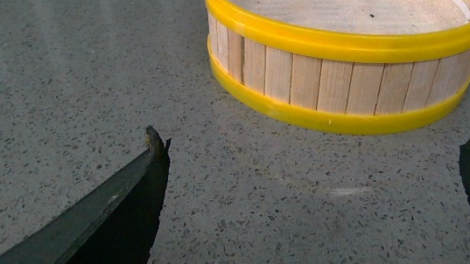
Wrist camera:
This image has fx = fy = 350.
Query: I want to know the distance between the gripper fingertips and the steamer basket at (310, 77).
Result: I'd put it at 0.109 m.
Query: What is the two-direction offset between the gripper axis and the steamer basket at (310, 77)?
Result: Go 0.009 m to the right and 0.032 m down.
